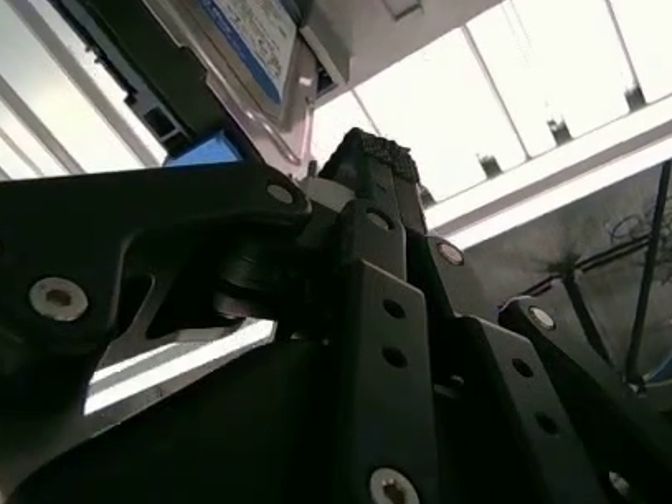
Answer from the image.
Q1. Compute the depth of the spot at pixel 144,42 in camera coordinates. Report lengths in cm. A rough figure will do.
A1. Close to 16 cm.

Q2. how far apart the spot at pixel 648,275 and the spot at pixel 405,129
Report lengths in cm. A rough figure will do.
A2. Close to 102 cm.

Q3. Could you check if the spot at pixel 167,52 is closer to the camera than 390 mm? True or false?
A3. true

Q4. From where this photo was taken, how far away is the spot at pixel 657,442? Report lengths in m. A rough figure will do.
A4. 0.10 m from the camera.

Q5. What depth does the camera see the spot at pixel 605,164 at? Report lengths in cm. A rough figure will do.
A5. 35 cm or so.

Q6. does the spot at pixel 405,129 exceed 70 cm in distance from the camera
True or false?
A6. false

